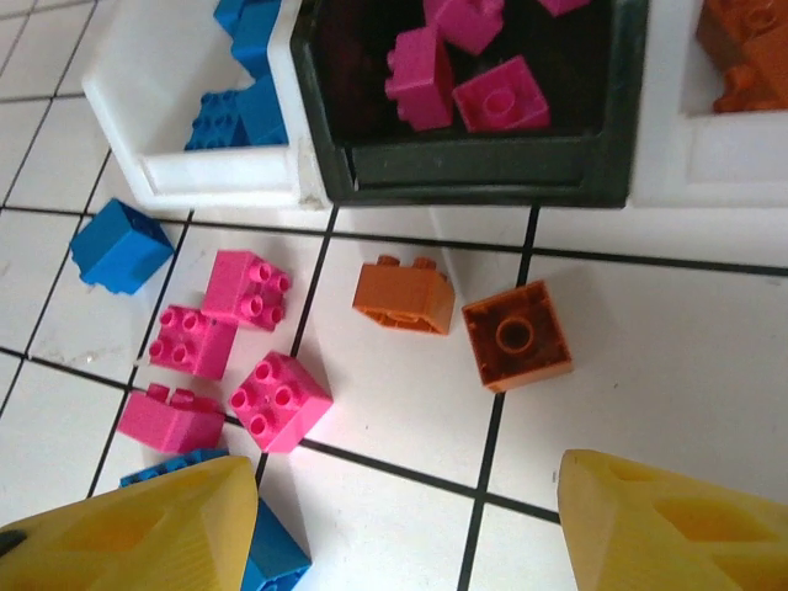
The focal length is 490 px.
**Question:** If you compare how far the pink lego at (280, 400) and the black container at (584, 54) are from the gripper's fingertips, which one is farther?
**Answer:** The black container

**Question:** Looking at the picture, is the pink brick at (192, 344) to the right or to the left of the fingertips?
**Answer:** Left

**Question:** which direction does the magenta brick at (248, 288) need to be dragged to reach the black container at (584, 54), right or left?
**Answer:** Right

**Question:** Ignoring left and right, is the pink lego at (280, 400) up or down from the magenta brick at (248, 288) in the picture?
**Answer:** Down

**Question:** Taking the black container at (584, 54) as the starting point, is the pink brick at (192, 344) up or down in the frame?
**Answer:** Down

